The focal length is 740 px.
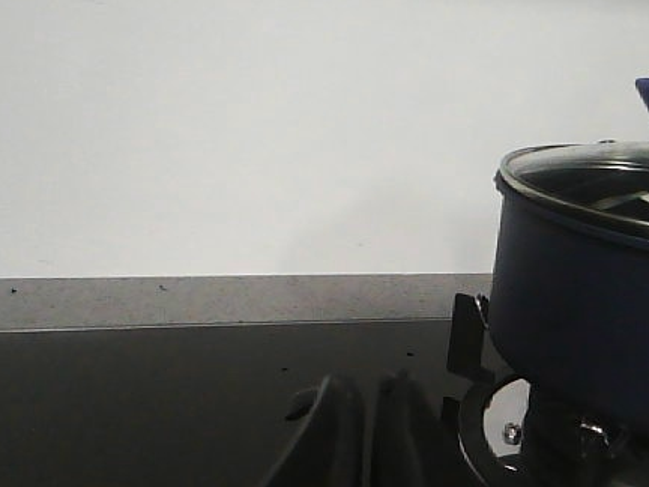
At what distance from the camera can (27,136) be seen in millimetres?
527

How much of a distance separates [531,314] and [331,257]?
0.286 metres

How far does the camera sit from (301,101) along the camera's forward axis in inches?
21.62

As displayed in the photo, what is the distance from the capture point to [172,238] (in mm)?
570

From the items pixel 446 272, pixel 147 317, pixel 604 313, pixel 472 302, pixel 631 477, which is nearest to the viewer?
pixel 604 313

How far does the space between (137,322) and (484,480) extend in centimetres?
26.2

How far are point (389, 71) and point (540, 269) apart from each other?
0.280 metres

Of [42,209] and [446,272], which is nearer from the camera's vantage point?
[42,209]

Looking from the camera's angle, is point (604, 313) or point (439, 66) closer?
point (604, 313)

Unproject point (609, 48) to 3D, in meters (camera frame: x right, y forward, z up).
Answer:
(0.228, 0.577, 0.156)

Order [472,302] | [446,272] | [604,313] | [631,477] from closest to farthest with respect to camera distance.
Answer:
1. [604,313]
2. [631,477]
3. [472,302]
4. [446,272]

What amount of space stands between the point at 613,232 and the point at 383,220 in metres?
0.322

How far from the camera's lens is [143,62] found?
522 millimetres

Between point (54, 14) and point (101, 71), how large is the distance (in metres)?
0.045

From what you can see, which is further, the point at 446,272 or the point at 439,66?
the point at 446,272

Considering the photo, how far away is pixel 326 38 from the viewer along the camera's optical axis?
537 millimetres

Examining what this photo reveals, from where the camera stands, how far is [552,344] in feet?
1.034

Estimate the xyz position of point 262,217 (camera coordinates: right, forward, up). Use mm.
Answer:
(-48, 576, 20)

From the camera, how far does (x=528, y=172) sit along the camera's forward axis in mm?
341

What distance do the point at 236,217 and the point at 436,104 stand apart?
0.581 feet

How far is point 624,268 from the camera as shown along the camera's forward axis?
0.280 m

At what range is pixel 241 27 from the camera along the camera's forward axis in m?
0.525

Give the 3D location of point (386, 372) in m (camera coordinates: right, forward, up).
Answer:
(0.039, 0.460, -0.079)
